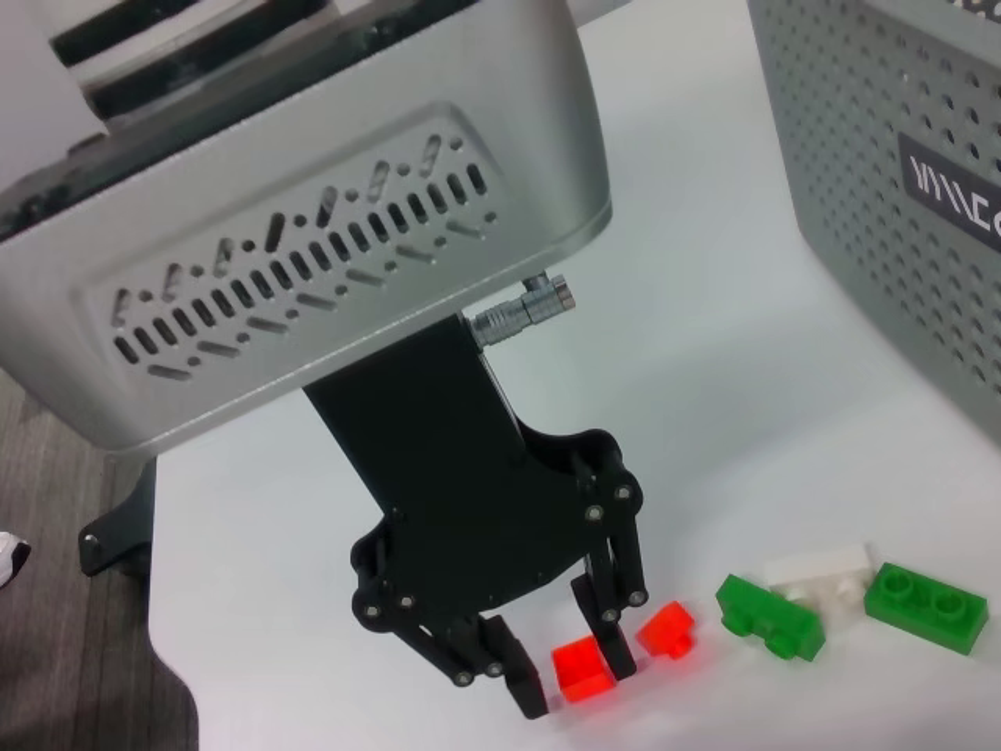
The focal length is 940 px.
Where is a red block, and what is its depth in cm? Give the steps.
Pixel: (582, 671)
Edges: (570, 644), (592, 697)
Apparent size = √((592 - 570)² + (697 - 644)²) = 57 px
Actual size ≈ 1.8 cm
Distance = focal length · actual size / apparent size = 940 · 1.8 / 57 = 29.7 cm
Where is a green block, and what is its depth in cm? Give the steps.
Pixel: (770, 615)
Edges: (760, 639), (781, 595)
Apparent size = √((781 - 760)² + (639 - 595)²) = 49 px
Actual size ≈ 1.5 cm
Distance = focal length · actual size / apparent size = 940 · 1.5 / 49 = 28.8 cm
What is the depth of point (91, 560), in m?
1.468
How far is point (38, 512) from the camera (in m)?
1.849
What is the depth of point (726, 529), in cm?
33.9
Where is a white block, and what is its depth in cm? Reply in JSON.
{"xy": [817, 571], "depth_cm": 30.0}
